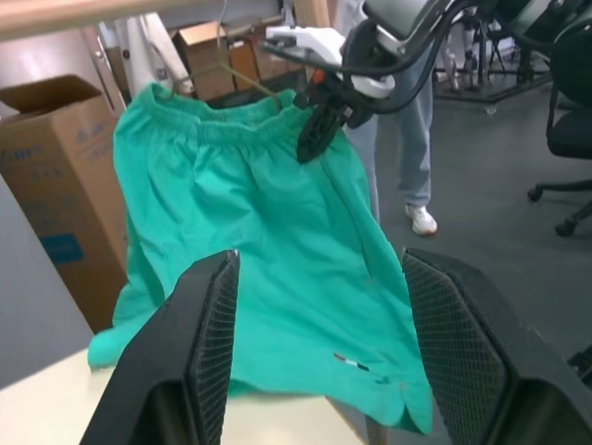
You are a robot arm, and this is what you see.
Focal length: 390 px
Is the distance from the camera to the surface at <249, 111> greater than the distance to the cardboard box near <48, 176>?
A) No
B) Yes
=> A) No
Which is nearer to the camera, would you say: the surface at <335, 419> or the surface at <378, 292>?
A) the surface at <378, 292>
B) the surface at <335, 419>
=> B) the surface at <335, 419>
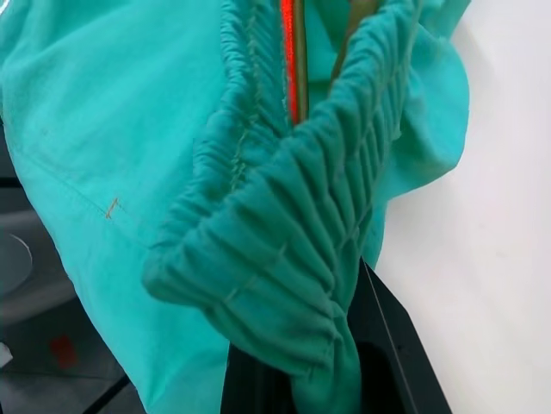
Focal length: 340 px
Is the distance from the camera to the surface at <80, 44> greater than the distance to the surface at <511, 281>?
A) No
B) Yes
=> A) No
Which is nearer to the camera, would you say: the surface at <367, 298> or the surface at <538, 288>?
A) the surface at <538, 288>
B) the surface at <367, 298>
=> B) the surface at <367, 298>
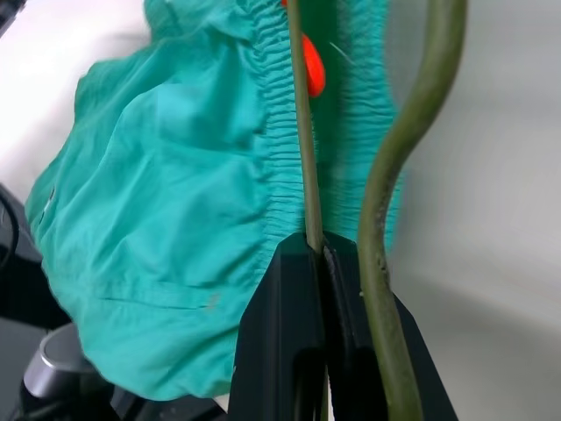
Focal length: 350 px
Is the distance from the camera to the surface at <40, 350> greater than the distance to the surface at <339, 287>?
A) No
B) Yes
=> B) Yes
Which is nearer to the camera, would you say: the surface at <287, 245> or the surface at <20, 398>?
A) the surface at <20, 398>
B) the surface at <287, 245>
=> B) the surface at <287, 245>
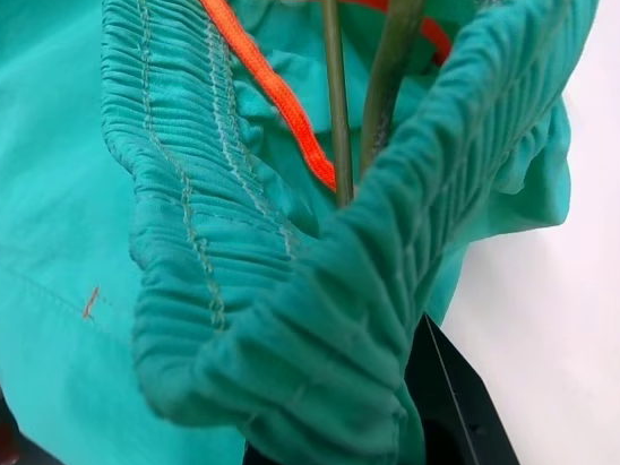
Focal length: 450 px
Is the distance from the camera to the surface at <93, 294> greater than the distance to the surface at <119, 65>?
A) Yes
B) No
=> A) Yes
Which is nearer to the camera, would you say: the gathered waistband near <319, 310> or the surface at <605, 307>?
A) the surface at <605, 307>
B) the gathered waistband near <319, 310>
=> B) the gathered waistband near <319, 310>
